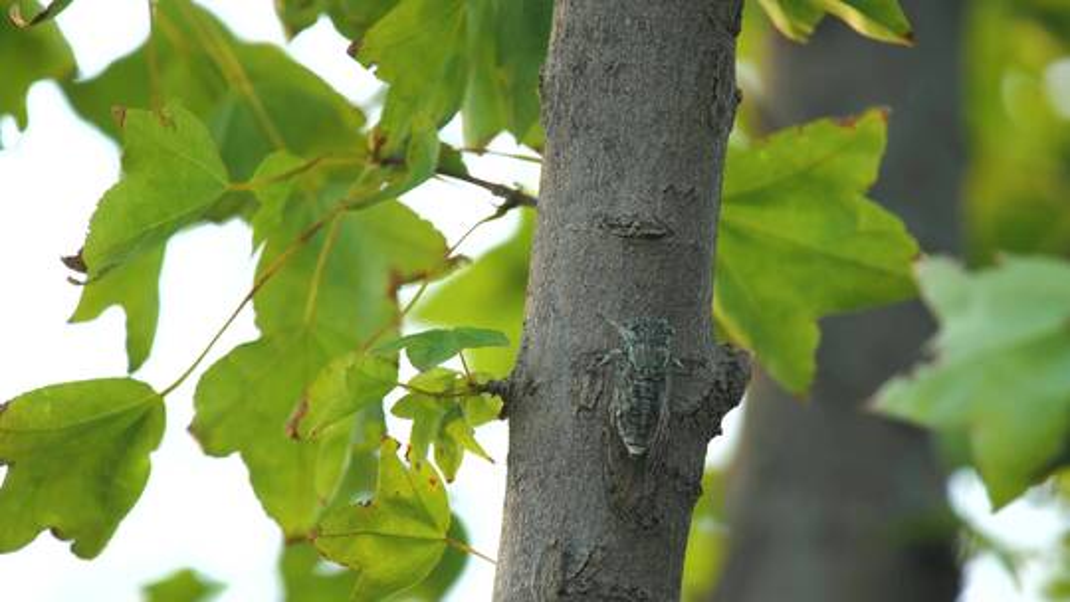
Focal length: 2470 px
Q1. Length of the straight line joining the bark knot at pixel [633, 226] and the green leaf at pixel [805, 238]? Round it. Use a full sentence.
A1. Taking depth into account, the bark knot at pixel [633, 226] and the green leaf at pixel [805, 238] are 0.15 m apart.

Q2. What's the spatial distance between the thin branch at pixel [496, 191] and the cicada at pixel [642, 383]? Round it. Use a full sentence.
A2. The distance of the thin branch at pixel [496, 191] from the cicada at pixel [642, 383] is about 0.10 m.

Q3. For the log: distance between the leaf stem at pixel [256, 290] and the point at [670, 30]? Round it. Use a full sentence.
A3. The estimated distance from the point at [670, 30] to the leaf stem at pixel [256, 290] is 0.14 m.

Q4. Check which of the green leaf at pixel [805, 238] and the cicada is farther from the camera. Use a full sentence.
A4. Of the green leaf at pixel [805, 238] and the cicada, the one sitting further away is the green leaf.

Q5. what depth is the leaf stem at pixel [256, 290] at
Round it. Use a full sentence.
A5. The distance between the lens and the leaf stem at pixel [256, 290] is 0.67 m.

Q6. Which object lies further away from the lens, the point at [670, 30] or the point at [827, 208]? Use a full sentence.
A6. For the point at [670, 30] versus the point at [827, 208], the deeper object is the point at [827, 208].

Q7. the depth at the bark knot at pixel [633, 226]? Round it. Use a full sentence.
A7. Relative to the camera, the bark knot at pixel [633, 226] sits at a depth of 0.59 m.

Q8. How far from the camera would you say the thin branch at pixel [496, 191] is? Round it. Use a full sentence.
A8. In camera coordinates, the thin branch at pixel [496, 191] has a depth of 0.65 m.

